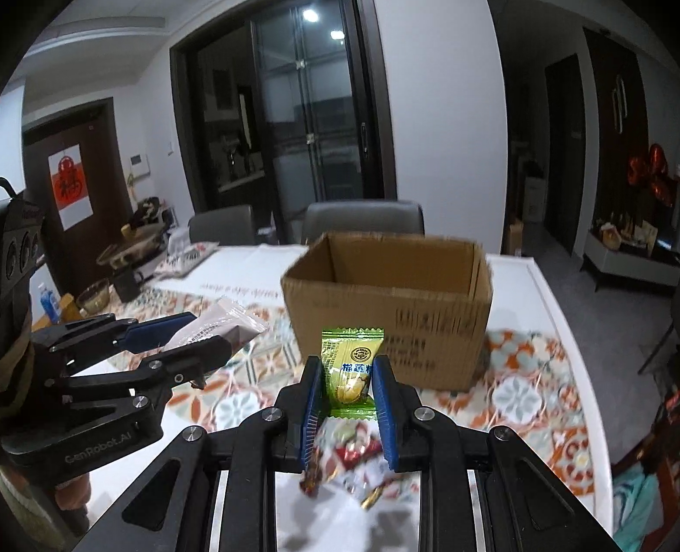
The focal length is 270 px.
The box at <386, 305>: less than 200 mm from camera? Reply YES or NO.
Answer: NO
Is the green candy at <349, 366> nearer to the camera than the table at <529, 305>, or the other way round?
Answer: green candy
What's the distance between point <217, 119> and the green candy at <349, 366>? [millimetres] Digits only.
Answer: 2921
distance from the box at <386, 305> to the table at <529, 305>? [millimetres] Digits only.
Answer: 356
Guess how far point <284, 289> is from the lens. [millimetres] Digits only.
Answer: 303
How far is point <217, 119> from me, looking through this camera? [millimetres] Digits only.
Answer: 2176
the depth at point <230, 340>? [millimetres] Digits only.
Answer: 125
